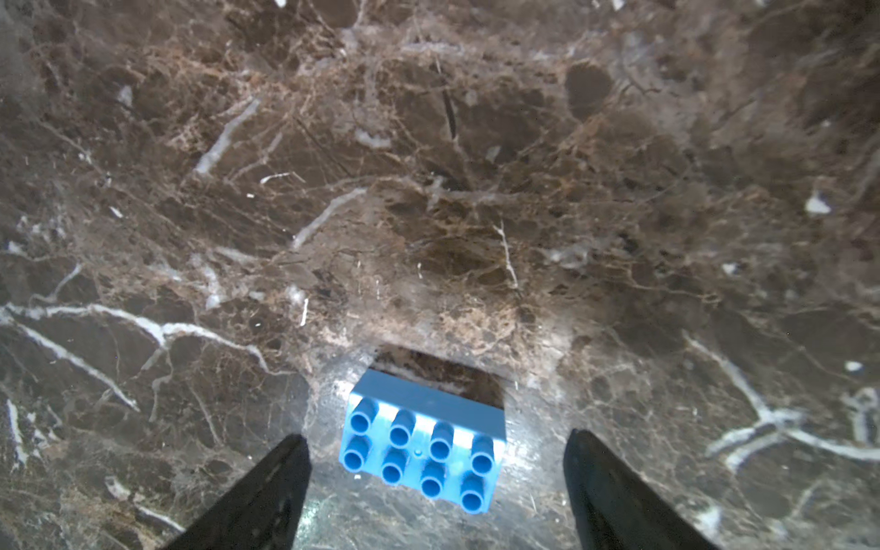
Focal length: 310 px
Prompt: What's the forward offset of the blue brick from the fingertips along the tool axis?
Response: 1.9 cm

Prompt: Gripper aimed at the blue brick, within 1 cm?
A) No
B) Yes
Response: A) No

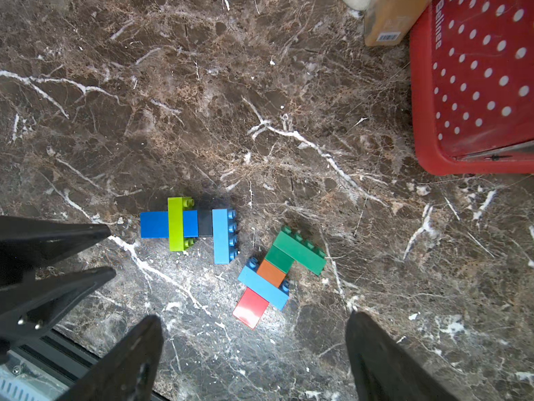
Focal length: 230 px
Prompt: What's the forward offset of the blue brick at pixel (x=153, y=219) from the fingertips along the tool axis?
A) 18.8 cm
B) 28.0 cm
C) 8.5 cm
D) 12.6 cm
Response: A) 18.8 cm

